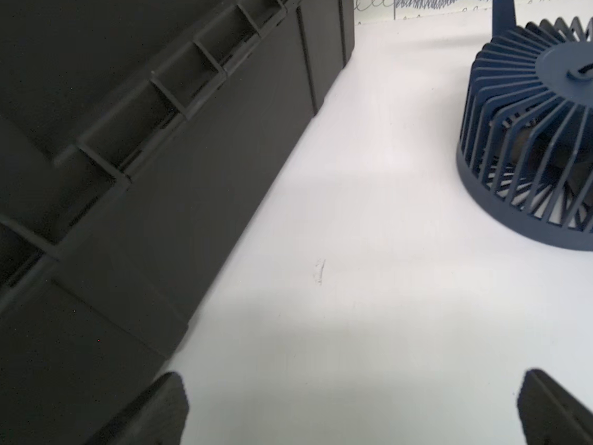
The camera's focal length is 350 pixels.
Check: the point at (84, 186) nearer than 61 millimetres to camera?
=> no
does the camera sit more than 100 millimetres from the point at (398, 176)
=> yes
Which lies at the greater depth: the point at (290, 49) or the point at (321, 339)?
=> point at (290, 49)
